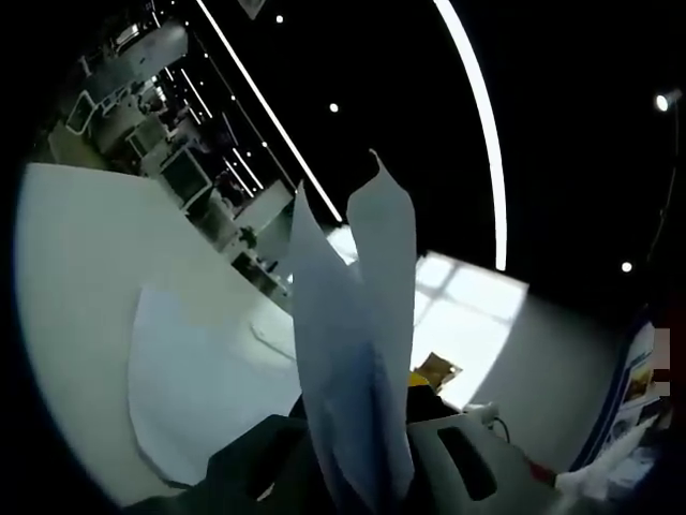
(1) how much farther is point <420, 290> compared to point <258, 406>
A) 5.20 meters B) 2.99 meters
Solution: B)
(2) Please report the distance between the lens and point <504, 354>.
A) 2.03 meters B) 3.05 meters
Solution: A)
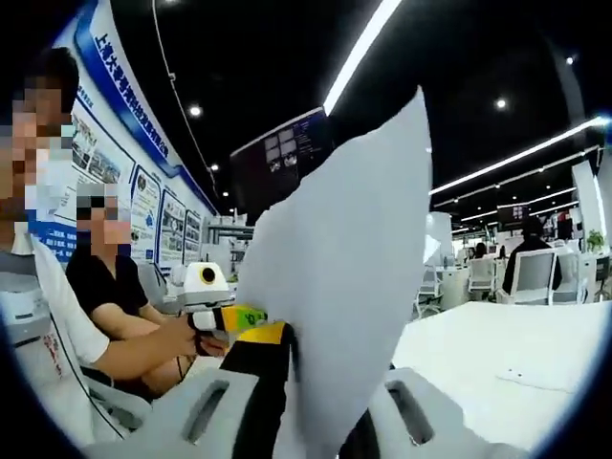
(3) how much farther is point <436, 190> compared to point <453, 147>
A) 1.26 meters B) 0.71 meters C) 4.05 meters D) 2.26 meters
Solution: A)
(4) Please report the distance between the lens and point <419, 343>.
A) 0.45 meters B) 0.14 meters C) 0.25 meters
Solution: A)
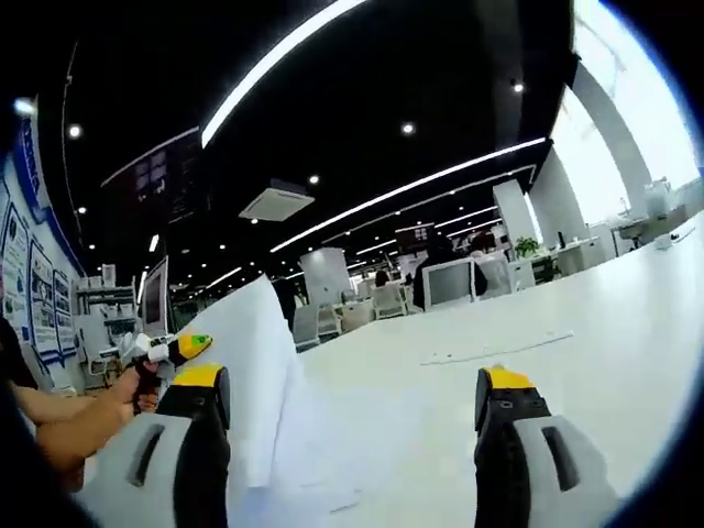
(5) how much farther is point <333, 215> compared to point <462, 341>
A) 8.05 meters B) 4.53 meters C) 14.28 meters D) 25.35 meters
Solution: B)
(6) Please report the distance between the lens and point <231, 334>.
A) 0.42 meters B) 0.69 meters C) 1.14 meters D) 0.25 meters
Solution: D)
